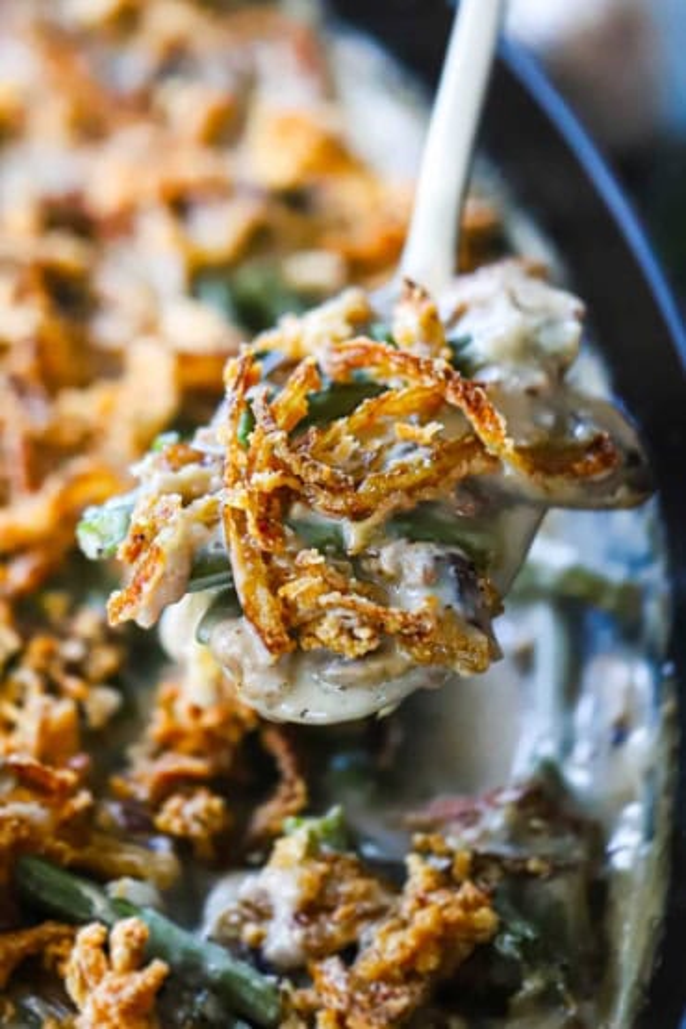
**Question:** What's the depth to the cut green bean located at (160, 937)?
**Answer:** 13.2 inches

